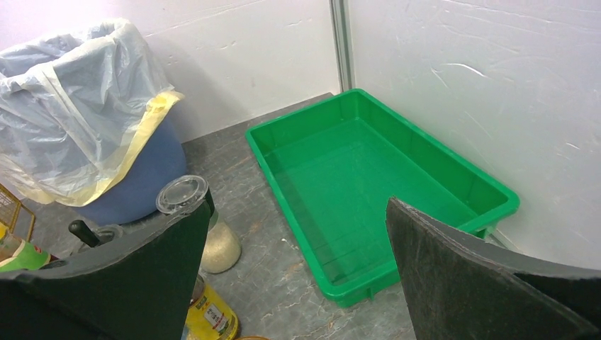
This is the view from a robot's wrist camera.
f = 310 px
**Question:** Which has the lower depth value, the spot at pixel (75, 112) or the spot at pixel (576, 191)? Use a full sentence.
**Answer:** Of the spot at pixel (75, 112) and the spot at pixel (576, 191), the lower depth value goes to the spot at pixel (576, 191).

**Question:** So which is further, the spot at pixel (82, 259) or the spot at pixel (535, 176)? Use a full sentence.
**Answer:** Of the pair the spot at pixel (82, 259) and the spot at pixel (535, 176), the one farther out is the spot at pixel (535, 176).

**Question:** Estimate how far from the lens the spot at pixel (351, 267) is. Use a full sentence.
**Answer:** The picture puts the spot at pixel (351, 267) at a depth of 38.6 centimetres.

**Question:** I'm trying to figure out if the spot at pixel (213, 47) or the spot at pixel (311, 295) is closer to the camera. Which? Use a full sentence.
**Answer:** Comparing the spot at pixel (213, 47) with the spot at pixel (311, 295), the nearer to the camera is the spot at pixel (311, 295).

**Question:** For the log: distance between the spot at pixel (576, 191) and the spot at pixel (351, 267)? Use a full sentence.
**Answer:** Measured point to point, the spot at pixel (576, 191) and the spot at pixel (351, 267) are 24.6 centimetres apart.

